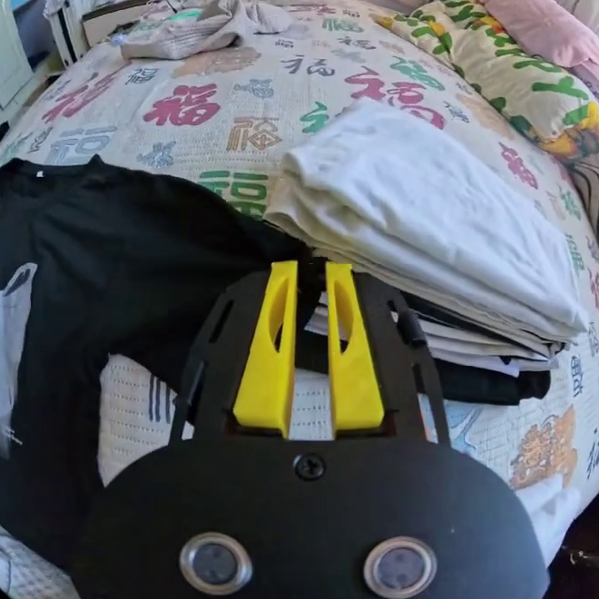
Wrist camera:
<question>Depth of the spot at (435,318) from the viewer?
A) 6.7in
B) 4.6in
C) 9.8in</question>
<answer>A</answer>
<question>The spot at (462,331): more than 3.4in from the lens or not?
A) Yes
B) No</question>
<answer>A</answer>
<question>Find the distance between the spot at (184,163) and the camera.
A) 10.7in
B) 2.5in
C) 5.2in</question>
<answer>A</answer>
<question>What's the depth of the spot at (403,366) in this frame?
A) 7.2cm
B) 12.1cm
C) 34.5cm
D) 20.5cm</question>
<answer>A</answer>
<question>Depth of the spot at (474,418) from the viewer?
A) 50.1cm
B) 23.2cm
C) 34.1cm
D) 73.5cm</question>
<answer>B</answer>
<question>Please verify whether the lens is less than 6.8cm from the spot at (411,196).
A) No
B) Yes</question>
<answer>A</answer>
